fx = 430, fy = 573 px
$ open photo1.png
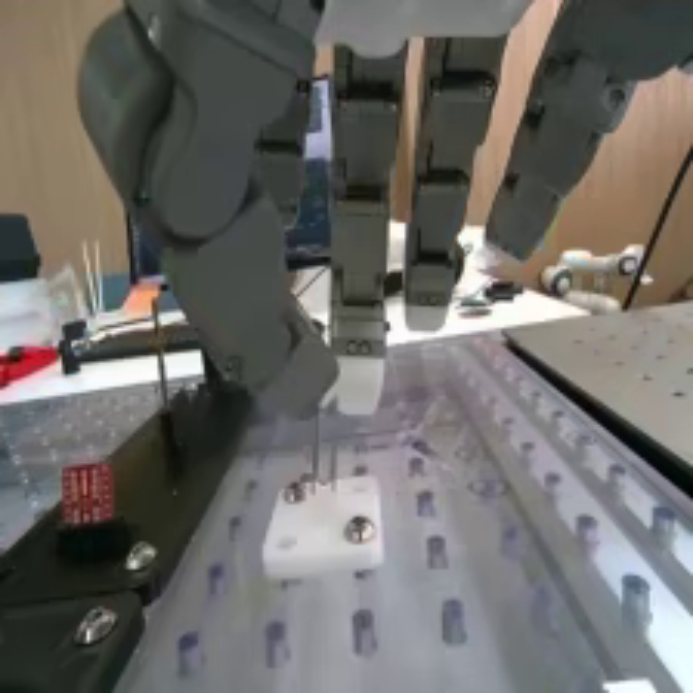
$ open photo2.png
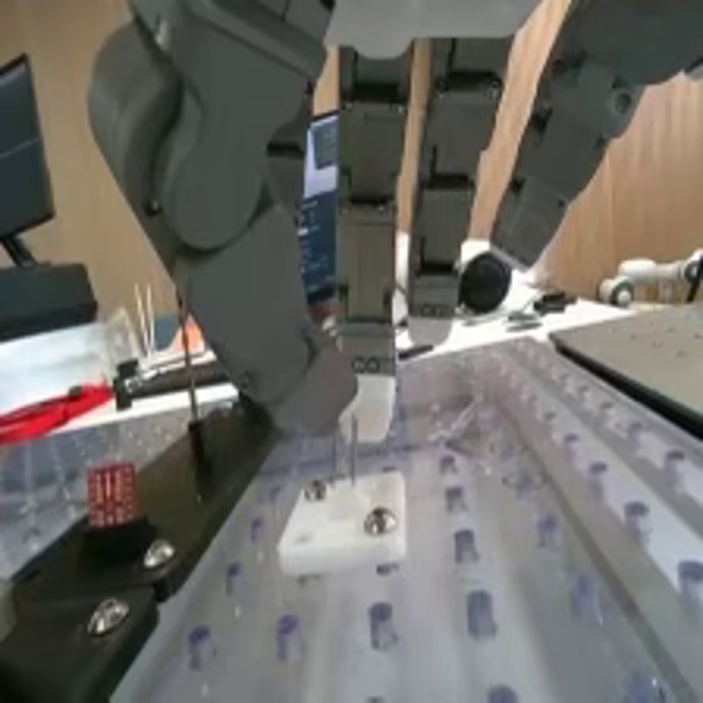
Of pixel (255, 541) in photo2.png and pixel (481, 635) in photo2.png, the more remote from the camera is pixel (255, 541) in photo2.png.
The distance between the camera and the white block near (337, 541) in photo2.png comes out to 12.7 cm.
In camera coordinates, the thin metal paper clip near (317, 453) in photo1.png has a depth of 20.2 cm.
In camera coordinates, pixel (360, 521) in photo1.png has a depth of 13.9 cm.
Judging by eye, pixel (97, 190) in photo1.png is 257.7 cm from the camera.
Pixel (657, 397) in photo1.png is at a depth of 21.4 cm.
